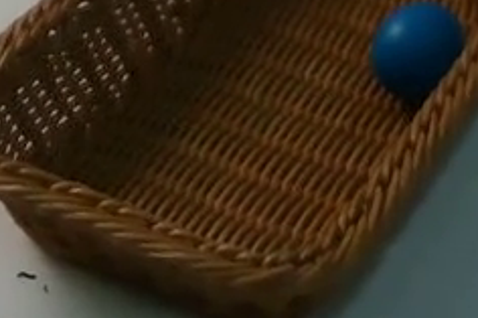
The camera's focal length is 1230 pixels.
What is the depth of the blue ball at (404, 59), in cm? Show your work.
Real size: about 4.4 cm
Edges: (383, 86), (445, 9)
Size in the image = sqrt((445 - 383)^2 + (86 - 9)^2) = 99 px
Distance from the camera = focal length * real size / size in the image = 1230 * 4.4 / 99 = 54.7 cm
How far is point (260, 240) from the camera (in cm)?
52.4
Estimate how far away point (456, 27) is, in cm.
56.0
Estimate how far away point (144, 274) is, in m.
0.49
